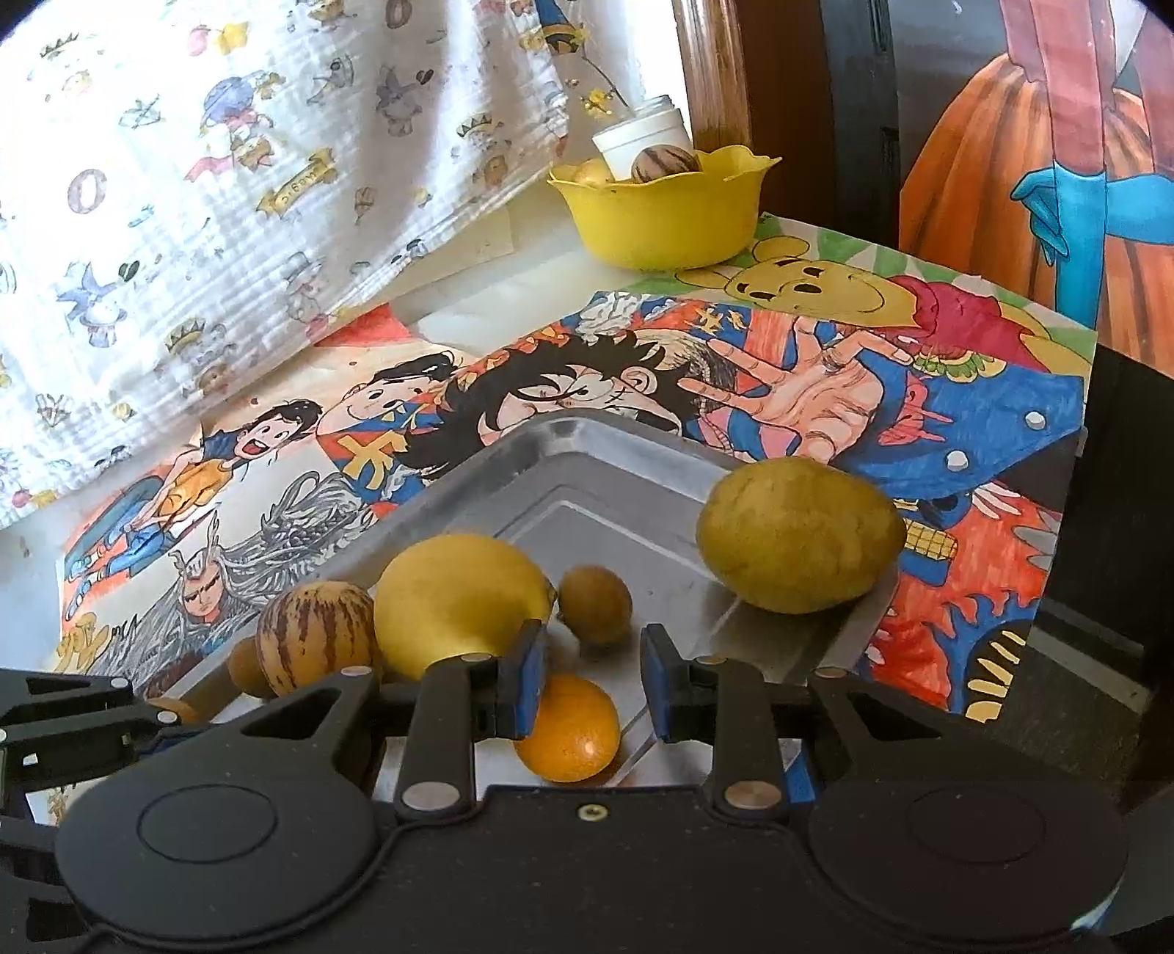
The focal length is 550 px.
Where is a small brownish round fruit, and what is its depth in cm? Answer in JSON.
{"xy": [593, 597], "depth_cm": 18.1}
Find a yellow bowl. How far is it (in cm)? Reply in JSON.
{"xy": [687, 220], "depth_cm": 40.4}
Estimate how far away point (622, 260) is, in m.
0.462
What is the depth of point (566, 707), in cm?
14.9
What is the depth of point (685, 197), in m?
0.384
